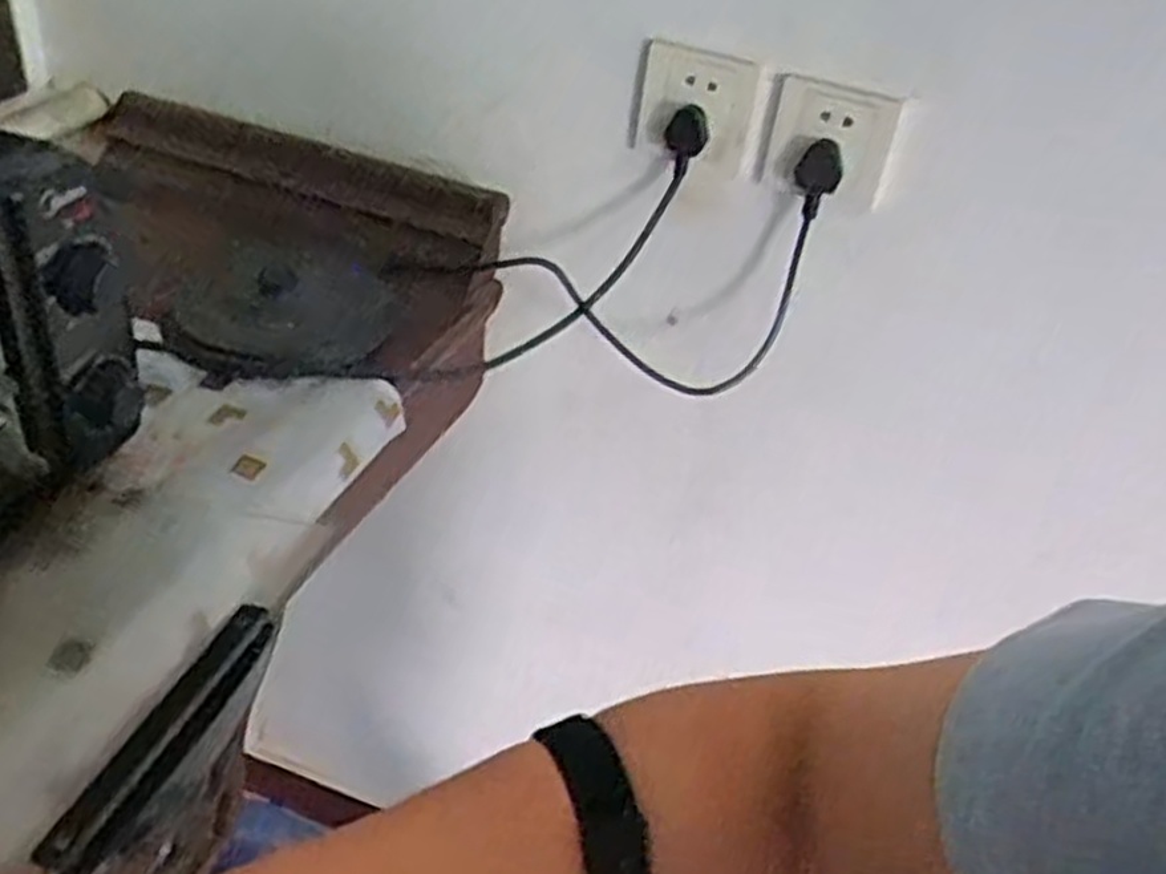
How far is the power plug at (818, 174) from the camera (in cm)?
79.1
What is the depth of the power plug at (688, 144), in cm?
83.5
